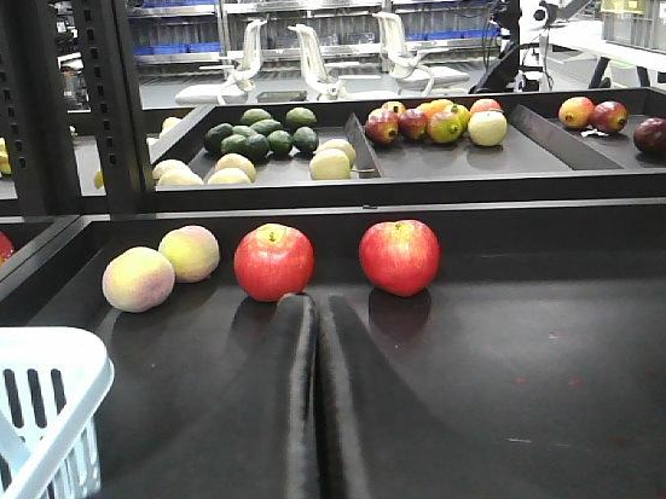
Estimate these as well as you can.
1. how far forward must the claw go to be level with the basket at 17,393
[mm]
234 mm
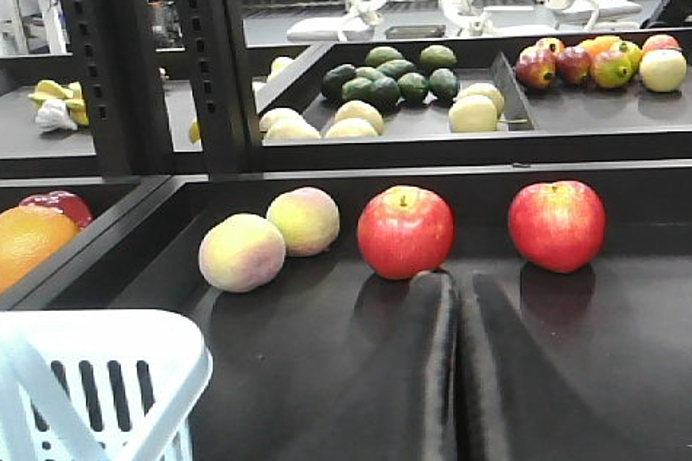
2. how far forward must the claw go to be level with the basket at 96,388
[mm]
235 mm
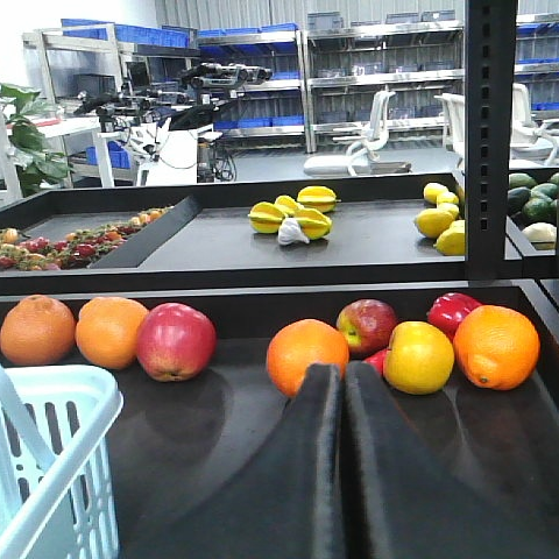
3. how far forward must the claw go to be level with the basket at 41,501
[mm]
144 mm
